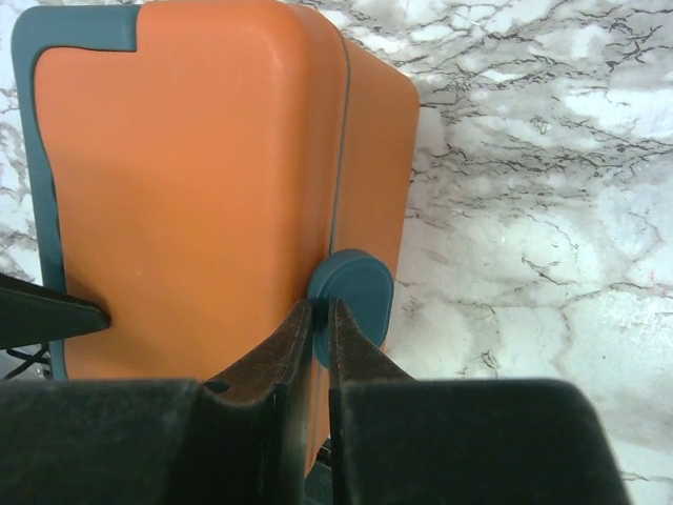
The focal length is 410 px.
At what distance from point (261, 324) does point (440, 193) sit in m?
0.16

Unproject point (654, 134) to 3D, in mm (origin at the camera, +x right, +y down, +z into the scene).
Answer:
(165, -63, 213)

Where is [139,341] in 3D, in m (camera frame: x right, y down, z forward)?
(-0.090, 0.039, 0.185)

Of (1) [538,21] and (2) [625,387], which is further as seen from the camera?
(2) [625,387]

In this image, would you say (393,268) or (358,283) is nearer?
(358,283)

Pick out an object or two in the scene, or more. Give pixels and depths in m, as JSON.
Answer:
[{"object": "teal oval latch", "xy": [358, 289], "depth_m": 0.159}]

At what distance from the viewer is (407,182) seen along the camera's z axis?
0.813 ft

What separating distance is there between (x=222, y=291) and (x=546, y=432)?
0.454ft

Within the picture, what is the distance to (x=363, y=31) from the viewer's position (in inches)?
10.38

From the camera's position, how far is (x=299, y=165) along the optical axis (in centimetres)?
13.4

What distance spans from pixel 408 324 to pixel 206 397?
26.8 centimetres

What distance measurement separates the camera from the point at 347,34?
26.8 centimetres

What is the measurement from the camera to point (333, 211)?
0.16 m

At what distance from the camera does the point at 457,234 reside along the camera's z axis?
26.8cm

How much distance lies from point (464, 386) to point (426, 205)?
0.811 feet

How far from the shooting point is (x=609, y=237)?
23.2 cm

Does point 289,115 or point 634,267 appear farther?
point 634,267

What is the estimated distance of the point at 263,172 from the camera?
13.5cm
